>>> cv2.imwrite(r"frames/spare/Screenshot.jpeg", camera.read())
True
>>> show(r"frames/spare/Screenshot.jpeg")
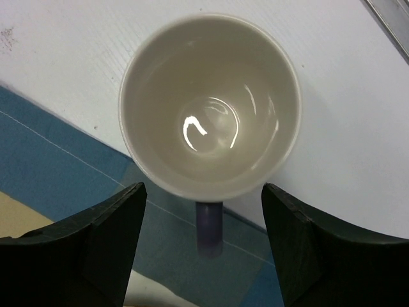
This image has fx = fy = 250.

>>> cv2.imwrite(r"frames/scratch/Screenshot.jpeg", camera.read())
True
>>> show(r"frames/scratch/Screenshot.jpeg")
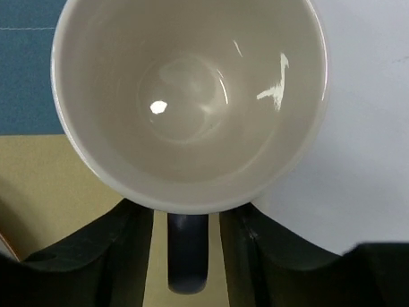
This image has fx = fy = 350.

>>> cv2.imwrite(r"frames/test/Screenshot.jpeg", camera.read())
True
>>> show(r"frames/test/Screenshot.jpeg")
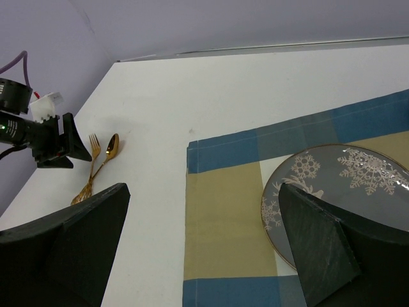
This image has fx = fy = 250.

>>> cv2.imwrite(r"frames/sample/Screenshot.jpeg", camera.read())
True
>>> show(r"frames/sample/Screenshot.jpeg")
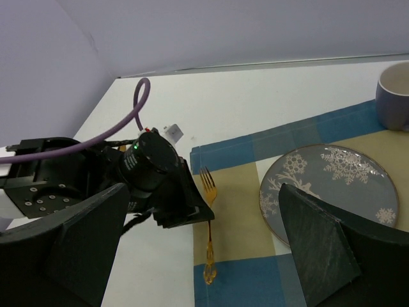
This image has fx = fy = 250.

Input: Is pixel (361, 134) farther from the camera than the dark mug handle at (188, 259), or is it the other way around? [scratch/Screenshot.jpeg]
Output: pixel (361, 134)
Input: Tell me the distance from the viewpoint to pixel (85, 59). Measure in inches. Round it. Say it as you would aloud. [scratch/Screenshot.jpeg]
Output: four inches
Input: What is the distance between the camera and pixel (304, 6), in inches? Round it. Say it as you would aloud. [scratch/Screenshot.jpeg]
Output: four inches
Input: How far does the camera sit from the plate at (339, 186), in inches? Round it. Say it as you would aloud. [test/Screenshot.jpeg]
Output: fifteen inches
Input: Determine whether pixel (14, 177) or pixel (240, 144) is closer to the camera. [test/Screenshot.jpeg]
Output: pixel (240, 144)
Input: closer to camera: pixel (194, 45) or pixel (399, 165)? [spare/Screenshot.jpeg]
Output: pixel (194, 45)
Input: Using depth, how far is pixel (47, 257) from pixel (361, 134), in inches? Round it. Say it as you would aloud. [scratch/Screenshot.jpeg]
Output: eight inches
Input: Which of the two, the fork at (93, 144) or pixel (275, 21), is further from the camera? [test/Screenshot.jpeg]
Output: the fork at (93, 144)
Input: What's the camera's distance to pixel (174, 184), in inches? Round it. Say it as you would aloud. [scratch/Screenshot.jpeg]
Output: four inches
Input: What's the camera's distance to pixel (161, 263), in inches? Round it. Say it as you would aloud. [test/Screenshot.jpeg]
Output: seventeen inches
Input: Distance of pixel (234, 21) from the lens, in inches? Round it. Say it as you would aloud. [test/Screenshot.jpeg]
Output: twenty-five inches
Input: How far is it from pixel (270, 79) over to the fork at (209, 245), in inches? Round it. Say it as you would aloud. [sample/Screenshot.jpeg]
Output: eighteen inches
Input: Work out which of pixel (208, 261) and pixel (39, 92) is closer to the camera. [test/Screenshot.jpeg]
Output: pixel (208, 261)
